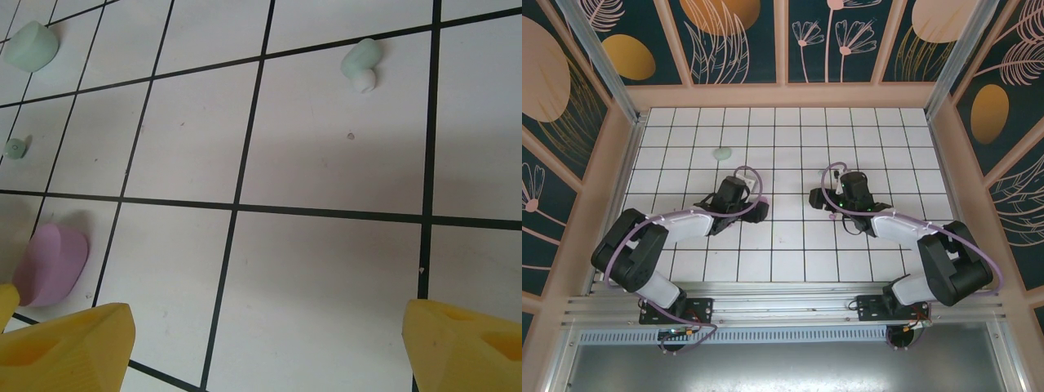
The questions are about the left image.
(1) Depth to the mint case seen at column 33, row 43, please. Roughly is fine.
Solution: 32 cm
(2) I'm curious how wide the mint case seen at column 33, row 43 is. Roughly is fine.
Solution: 6 cm
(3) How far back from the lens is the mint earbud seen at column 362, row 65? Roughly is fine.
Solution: 16 cm
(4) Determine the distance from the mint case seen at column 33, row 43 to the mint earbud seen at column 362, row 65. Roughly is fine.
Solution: 34 cm
